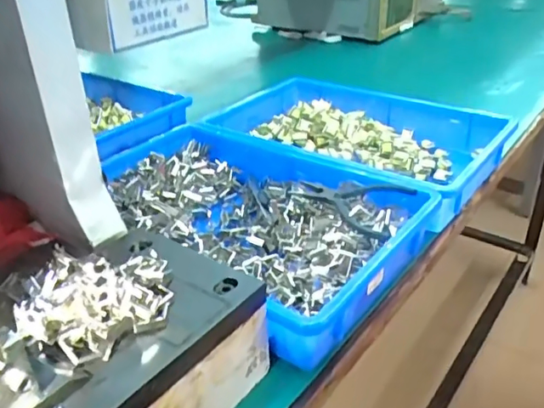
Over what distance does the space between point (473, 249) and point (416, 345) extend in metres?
0.391

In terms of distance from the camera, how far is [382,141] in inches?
28.44

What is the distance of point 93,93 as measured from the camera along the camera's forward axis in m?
0.899

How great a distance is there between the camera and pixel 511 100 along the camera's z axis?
1.044 metres

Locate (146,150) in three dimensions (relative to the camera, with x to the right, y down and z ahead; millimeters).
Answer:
(-152, -66, 653)

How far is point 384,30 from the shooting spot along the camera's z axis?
4.119 ft

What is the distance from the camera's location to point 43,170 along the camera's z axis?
433 mm

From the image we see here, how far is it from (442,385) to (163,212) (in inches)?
38.11

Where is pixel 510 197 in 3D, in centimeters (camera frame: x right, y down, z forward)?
(83.1, -2.2, 187.2)

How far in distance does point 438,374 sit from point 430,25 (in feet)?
2.785

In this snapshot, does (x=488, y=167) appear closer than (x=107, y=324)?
No

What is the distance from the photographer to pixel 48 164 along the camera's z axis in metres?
0.426

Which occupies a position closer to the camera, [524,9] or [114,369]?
[114,369]

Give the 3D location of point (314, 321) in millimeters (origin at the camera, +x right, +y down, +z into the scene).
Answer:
(31, 85, 388)

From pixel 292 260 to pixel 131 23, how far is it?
0.840 ft

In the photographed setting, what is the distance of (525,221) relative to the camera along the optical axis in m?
1.776

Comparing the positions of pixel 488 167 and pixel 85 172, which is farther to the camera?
pixel 488 167

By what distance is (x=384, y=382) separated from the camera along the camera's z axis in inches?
50.27

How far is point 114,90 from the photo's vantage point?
2.935 ft

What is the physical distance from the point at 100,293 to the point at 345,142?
0.444 meters

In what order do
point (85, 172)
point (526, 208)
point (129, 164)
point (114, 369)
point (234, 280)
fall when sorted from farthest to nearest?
point (526, 208), point (129, 164), point (85, 172), point (234, 280), point (114, 369)

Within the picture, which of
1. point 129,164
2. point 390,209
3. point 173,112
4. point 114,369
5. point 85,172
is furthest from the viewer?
point 173,112

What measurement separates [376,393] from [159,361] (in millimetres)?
1051
